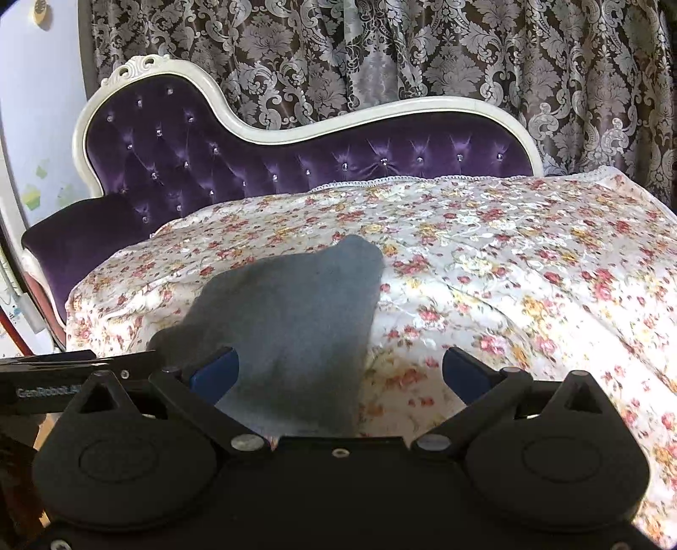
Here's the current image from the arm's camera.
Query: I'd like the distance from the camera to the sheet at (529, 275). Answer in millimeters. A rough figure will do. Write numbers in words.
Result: three hundred ten millimetres
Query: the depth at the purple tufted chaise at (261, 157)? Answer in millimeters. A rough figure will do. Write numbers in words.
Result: seven hundred forty-six millimetres
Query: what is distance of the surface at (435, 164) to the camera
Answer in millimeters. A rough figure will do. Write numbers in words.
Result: six hundred sixty-one millimetres
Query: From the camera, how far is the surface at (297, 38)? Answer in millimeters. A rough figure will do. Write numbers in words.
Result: six hundred twenty-two millimetres
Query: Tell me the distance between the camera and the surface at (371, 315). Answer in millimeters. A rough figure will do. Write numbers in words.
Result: two hundred ninety-three millimetres
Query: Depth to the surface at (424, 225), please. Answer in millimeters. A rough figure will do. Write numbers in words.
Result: four hundred fifty-seven millimetres
